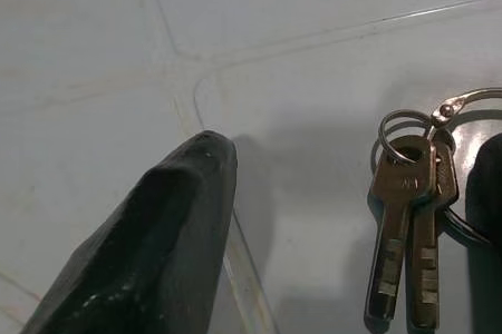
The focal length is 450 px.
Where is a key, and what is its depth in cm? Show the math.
Position in the image: (403, 185)
Edge pixels: (366, 313), (419, 136)
Apparent size = √((419 - 366)² + (313 - 136)²) = 185 px
Physical size ≈ 4.2 cm
Distance = focal length · physical size / apparent size = 450 · 4.2 / 185 = 10.2 cm
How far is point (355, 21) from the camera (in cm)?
13.8
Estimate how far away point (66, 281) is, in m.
0.060
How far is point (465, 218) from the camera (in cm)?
10.6
